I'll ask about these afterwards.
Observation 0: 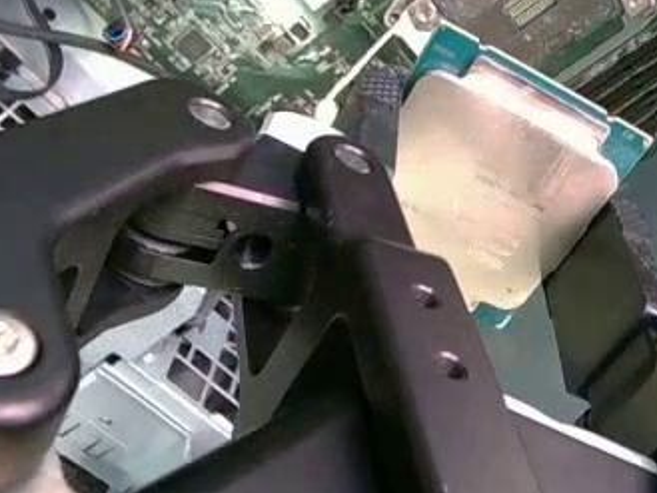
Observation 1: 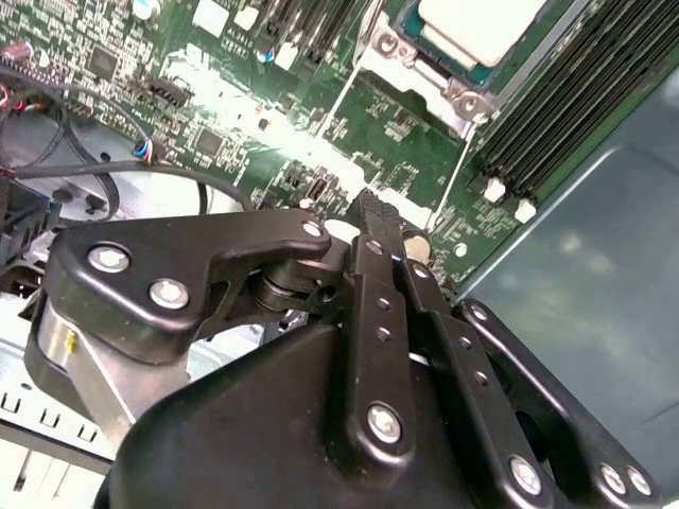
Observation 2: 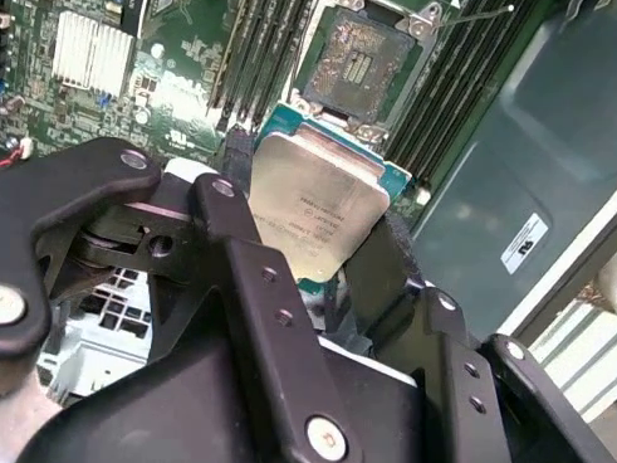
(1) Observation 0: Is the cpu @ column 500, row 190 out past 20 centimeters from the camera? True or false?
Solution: False
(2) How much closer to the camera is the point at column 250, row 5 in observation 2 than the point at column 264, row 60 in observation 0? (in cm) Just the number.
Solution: 5.0
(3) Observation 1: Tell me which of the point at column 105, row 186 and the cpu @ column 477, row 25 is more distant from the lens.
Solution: point at column 105, row 186
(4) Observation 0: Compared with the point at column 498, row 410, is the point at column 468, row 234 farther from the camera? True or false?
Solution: True
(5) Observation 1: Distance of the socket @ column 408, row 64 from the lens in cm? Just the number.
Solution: 18.5
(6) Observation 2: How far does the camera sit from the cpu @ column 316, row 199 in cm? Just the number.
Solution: 14.3
